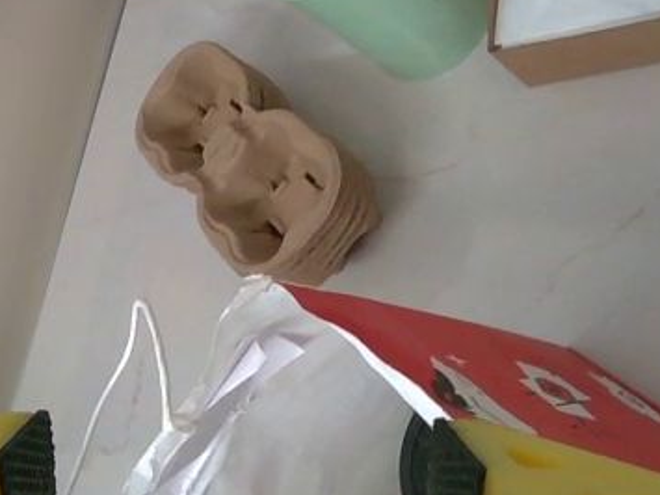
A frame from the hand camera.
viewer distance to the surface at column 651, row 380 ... 41 centimeters
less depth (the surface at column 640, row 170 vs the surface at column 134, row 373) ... the surface at column 640, row 170
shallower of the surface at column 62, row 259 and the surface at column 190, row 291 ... the surface at column 190, row 291
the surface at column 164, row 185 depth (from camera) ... 70 centimeters
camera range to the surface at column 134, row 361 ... 67 centimeters
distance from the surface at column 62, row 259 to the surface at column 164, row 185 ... 17 centimeters
